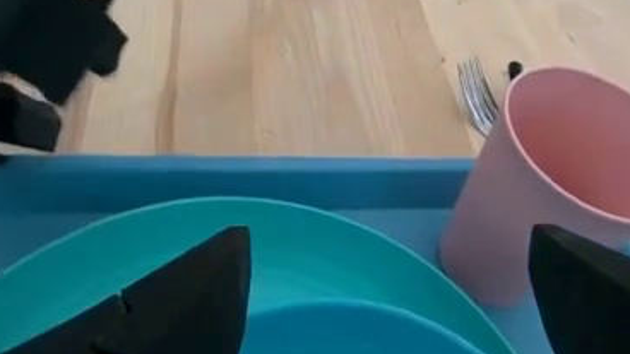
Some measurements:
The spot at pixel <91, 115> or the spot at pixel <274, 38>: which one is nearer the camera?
The spot at pixel <91, 115>

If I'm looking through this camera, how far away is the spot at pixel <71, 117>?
12.3 in

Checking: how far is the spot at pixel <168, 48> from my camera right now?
14.1 in

